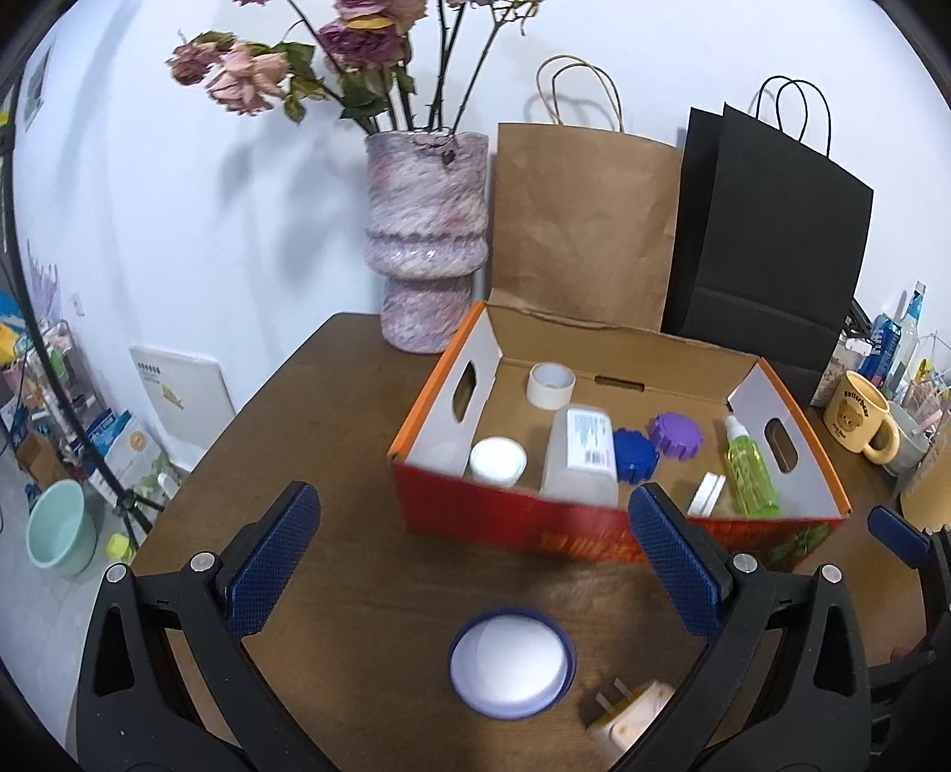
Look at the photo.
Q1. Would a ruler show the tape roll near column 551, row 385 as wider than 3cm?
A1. Yes

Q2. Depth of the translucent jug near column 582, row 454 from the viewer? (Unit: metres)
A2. It's 0.199m away.

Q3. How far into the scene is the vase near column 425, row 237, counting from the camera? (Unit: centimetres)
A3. That's 31.6cm.

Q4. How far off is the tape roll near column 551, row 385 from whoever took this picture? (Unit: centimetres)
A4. The tape roll near column 551, row 385 sits about 34.9cm away.

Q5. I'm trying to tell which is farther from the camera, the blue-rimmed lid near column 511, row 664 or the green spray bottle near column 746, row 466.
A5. It's the green spray bottle.

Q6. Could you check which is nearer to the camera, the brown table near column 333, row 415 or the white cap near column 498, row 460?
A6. The closer one is the white cap.

